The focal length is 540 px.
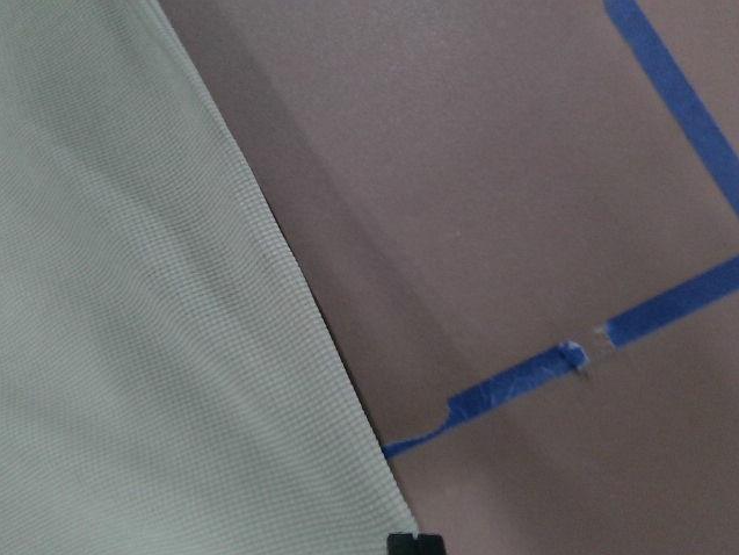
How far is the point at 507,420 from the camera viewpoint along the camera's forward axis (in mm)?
188

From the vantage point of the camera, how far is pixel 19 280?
232 mm

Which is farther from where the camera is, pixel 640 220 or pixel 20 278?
pixel 20 278

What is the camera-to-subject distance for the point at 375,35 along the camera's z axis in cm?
21.0

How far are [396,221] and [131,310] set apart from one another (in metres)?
0.111

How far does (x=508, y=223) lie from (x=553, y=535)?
10.8 centimetres

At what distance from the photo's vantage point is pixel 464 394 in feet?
0.631

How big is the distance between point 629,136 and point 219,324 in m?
0.162

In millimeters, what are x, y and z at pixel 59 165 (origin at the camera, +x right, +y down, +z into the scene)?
(-133, -48, 230)

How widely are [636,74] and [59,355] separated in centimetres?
24.8

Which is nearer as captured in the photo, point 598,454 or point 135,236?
point 598,454

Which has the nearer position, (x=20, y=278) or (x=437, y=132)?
(x=437, y=132)

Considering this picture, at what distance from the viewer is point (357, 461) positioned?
0.179 metres

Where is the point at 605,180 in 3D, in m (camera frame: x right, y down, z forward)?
(0.082, -0.034, 0.187)

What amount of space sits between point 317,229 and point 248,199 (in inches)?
1.13

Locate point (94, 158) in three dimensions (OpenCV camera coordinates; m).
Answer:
(-0.116, -0.050, 0.227)

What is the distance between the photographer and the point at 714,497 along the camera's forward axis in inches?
6.78

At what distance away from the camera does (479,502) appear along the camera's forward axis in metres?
0.188

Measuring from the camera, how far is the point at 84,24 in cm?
23.5

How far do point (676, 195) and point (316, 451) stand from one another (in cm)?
15.0

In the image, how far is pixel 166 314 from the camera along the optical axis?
0.684 ft
